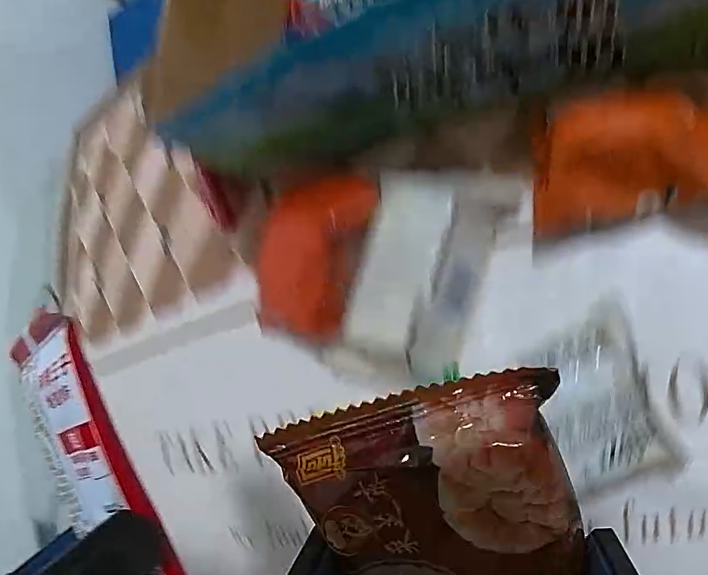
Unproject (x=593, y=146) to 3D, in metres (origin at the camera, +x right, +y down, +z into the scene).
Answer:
(0.097, -0.065, 0.197)

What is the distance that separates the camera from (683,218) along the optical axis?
19.9cm

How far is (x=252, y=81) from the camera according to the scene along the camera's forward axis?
228mm

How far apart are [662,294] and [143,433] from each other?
37.9 centimetres

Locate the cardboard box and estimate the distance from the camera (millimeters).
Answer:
(202, 11), 315 millimeters

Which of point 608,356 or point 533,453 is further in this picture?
point 608,356

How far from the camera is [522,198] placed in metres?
0.244

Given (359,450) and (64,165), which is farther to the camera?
(64,165)

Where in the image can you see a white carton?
(409,275)

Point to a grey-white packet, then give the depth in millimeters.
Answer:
(615, 391), 201 millimeters

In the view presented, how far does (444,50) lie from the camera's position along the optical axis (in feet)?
0.715

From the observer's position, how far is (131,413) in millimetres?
397

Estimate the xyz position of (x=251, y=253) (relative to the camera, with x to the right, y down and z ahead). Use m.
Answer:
(-0.069, -0.024, 0.339)

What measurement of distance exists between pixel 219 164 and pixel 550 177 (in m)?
0.190

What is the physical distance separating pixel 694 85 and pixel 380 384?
228 millimetres

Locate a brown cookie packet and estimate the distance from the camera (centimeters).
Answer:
(458, 515), 9.4 centimeters

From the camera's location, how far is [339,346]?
286 millimetres

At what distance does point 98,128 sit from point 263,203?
34.5cm

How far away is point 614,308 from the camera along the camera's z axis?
21.0 centimetres

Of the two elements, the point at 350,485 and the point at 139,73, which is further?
the point at 139,73

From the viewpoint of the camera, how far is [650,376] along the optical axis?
194 millimetres
